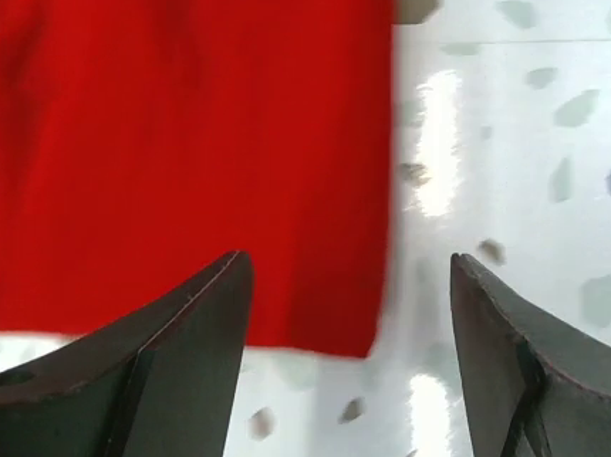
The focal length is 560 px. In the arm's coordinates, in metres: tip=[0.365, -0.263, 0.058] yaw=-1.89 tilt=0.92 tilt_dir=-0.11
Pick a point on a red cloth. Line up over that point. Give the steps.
Red cloth: at (154, 4)
Where the gripper would land: (390, 250)
Gap right in the image ~ -0.093 m
Gap up in the image ~ 0.094 m
Image right, in the arm's axes = (cos(yaw), sin(yaw)) = (cos(-1.89), sin(-1.89)) = (-0.314, -0.949)
Image up, in the arm's axes = (-sin(yaw), cos(yaw)) = (0.949, -0.314)
Move = gap right * image right + gap up * image up = -0.093 * (-0.314, -0.949) + 0.094 * (0.949, -0.314) = (0.118, 0.059) m
New position = tip + move = (0.365, -0.263) + (0.118, 0.059) = (0.483, -0.204) m
Length of the move = sqrt(0.118**2 + 0.059**2) = 0.132 m
Already lined up (within 0.02 m)? 0.132 >= 0.02, so no
